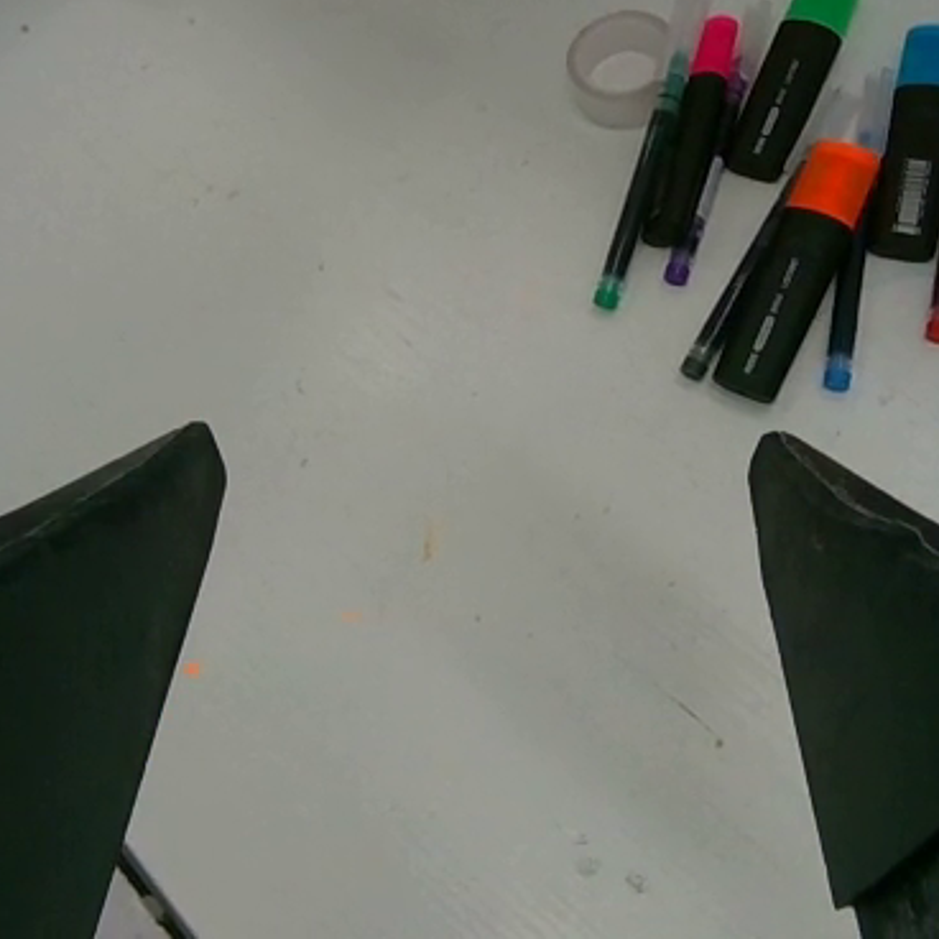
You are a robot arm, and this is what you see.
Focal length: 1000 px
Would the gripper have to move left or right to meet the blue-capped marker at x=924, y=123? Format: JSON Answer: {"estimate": "right"}
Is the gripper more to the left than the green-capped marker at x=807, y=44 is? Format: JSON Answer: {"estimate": true}
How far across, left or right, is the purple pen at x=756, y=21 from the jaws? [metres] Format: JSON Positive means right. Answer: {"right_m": 0.105}
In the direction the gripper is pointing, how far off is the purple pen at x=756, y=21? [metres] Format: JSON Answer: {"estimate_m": 0.303}
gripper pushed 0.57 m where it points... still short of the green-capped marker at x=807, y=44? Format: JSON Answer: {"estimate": false}
